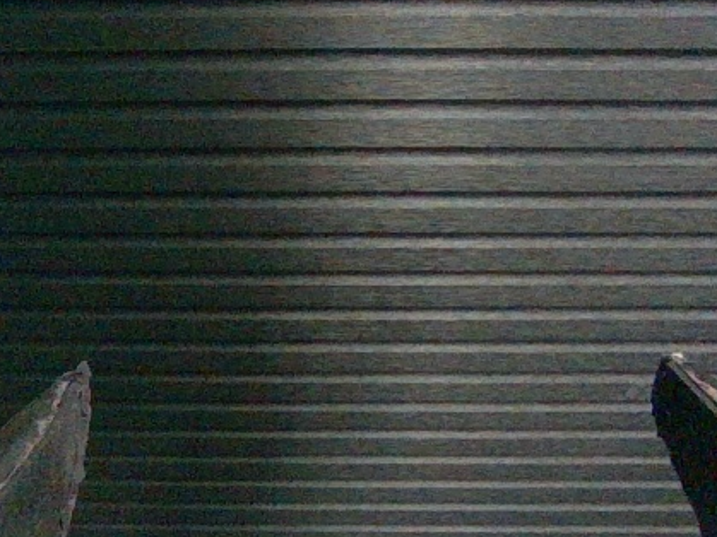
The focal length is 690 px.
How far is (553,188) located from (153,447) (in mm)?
264

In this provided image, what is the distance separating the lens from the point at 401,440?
409mm

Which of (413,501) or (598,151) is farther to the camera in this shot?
(413,501)

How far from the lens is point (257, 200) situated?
0.326 metres

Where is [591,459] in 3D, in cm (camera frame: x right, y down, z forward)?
(13.4, 11.1, 42.3)

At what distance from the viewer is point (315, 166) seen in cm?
31.7

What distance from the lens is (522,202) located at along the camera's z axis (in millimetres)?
335

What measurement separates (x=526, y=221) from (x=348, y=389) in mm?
131

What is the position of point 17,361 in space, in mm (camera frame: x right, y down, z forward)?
(-182, 50, 361)

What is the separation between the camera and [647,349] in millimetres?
384

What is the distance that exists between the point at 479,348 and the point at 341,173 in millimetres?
127

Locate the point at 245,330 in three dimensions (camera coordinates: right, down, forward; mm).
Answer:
(-59, 33, 362)

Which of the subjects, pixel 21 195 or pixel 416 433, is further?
pixel 416 433

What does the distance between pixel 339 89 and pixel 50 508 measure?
0.244 m

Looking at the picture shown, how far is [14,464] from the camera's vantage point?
7.8 centimetres

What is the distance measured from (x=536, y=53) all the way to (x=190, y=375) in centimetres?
23.8

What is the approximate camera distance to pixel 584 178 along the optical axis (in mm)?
330

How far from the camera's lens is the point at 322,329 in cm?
36.5

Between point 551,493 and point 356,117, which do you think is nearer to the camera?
point 356,117

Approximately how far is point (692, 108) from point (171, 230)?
0.799 feet

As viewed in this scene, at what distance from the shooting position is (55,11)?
27.6 cm
